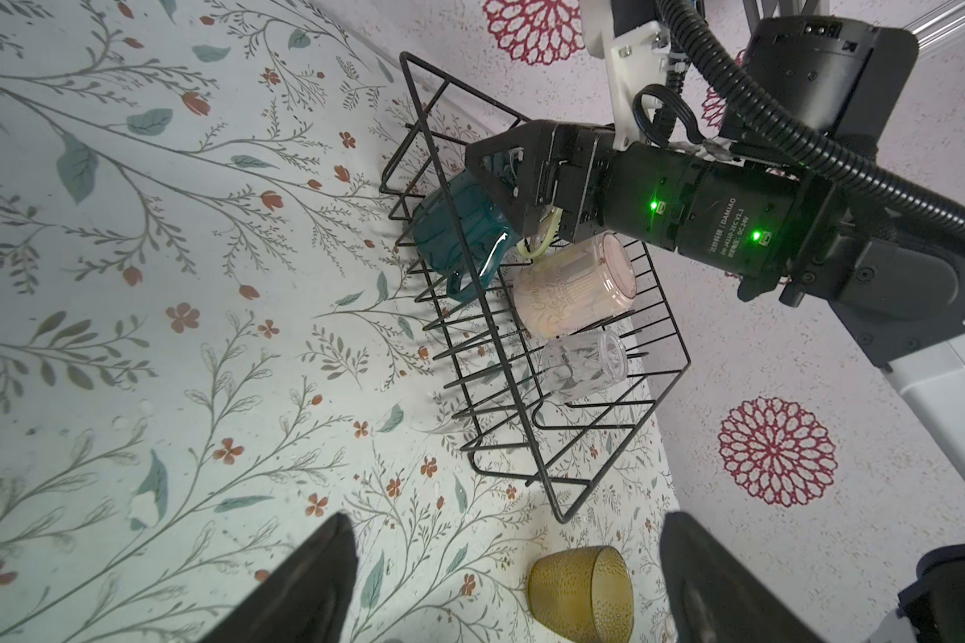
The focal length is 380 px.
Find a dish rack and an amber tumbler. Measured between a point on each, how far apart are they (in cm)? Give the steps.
Dish rack: pixel (547, 429), depth ≈ 44.2 cm
Amber tumbler: pixel (578, 581), depth ≈ 32.2 cm
Difference in the image plane ≈ 8.8 cm
Depth difference = 44.2 - 32.2 = 12.0 cm
Total distance = √(difference in the image plane² + depth difference²) = √(8.8² + 12.0²) = 14.9 cm
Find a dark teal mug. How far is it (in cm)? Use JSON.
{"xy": [491, 235], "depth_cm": 32.1}
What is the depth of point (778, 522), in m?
0.649
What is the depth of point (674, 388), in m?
0.788
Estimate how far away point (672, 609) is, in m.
0.086
